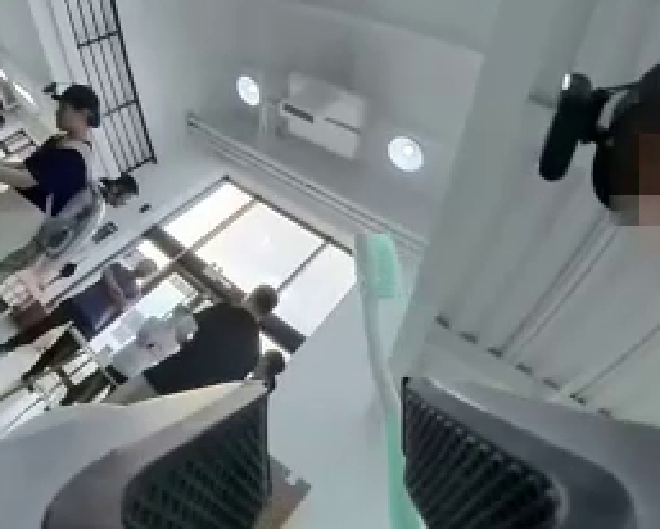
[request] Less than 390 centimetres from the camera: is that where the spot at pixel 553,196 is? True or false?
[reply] True.
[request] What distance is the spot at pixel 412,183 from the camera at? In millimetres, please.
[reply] 5967 millimetres.
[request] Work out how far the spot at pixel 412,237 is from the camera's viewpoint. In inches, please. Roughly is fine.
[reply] 213 inches.
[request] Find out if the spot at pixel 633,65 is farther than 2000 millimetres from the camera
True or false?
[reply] False.
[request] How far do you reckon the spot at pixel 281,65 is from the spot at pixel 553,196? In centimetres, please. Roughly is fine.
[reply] 576 centimetres.
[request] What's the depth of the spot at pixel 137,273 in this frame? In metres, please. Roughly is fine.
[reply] 3.92 metres.
